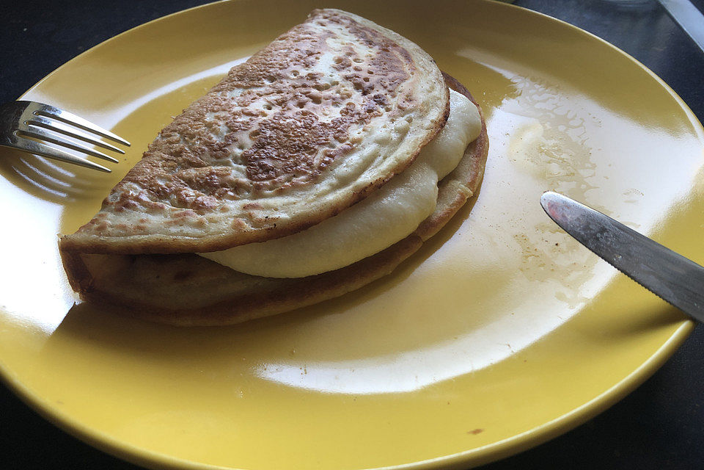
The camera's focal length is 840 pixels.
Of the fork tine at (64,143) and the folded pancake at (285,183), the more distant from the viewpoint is the fork tine.
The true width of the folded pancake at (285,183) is 80 millimeters.
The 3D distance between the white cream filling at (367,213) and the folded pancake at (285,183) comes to 28 millimeters.
